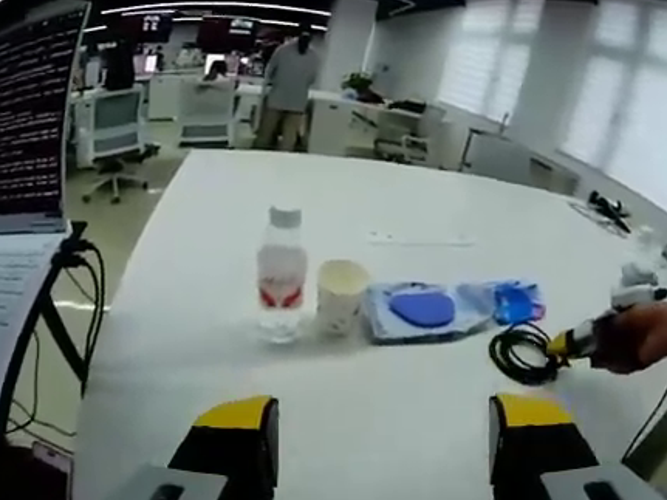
**What's the biggest dimension of the paper cup at (344, 280) (cm)? Number only.**
9.7

**Judging by the image, how wide do you think the paper cup at (344, 280) is (cm)? Number only.**
5.2

**Camera distance of the paper cup at (344, 280) (cm)? Number only.**
40.9

